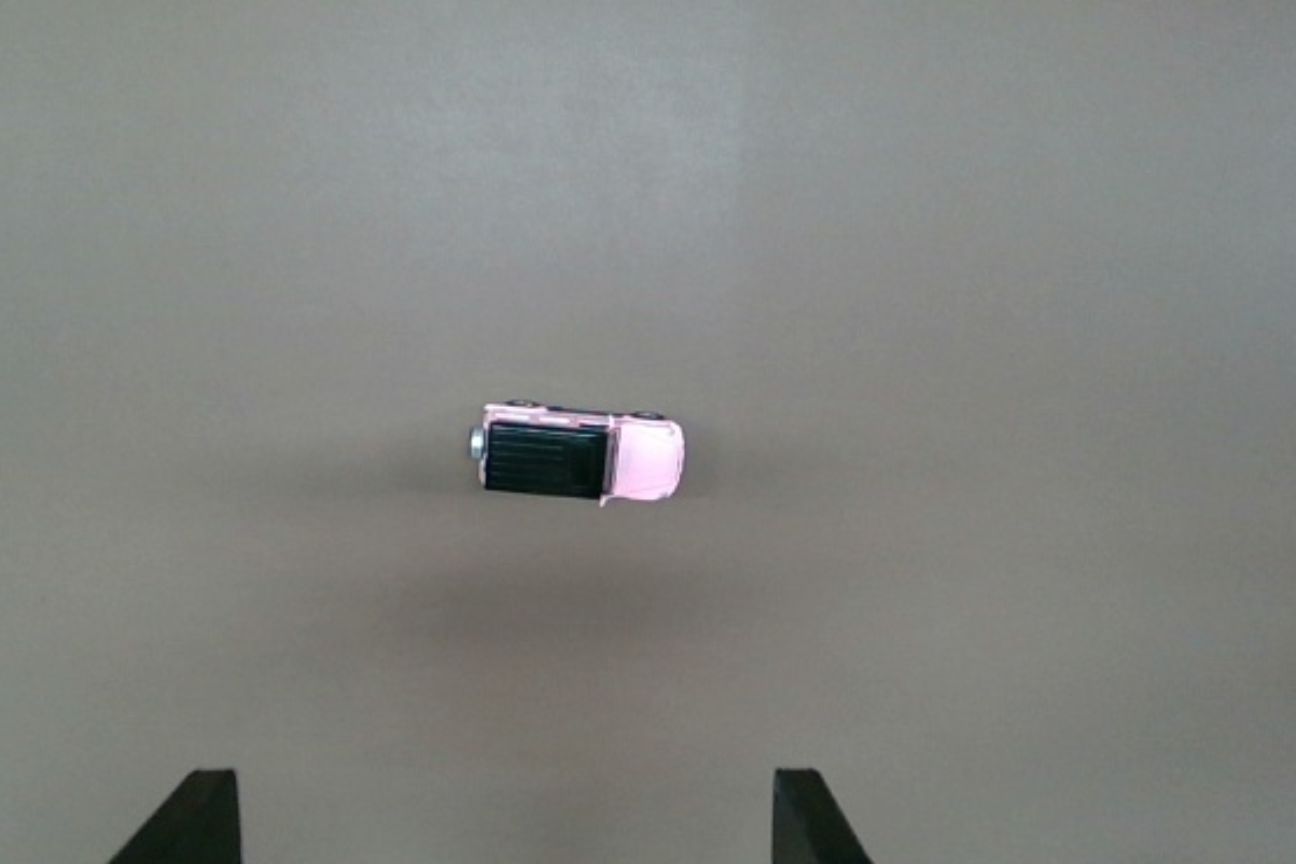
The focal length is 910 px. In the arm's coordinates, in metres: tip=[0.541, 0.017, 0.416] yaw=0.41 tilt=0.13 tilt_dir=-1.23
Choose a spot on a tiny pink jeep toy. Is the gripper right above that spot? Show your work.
Tiny pink jeep toy: pixel (535, 447)
Going straight down, the gripper lands at: (554, 395)
Gap right in the picture ≈ -0.011 m
Gap up in the picture ≈ -0.023 m
Picture right, in the arm's axes = (cos(yaw), sin(yaw)) = (cos(0.41), sin(0.41)) = (0.917, 0.399)
Picture up, in the arm's axes = (-sin(yaw), cos(yaw)) = (-0.399, 0.917)
Move = gap right × picture right + gap up × picture up = -0.011 × (0.917, 0.399) + (-0.023) × (-0.399, 0.917) = (-0.001, -0.025) m
Goal = tip + move = (0.541, 0.017) + (-0.001, -0.025) = (0.540, -0.008) m
Distance to move = √((-0.001)² + (-0.025)²) = 0.025 m
Lined up (within 0.02 m)? 0.025 ≥ 0.02, so no
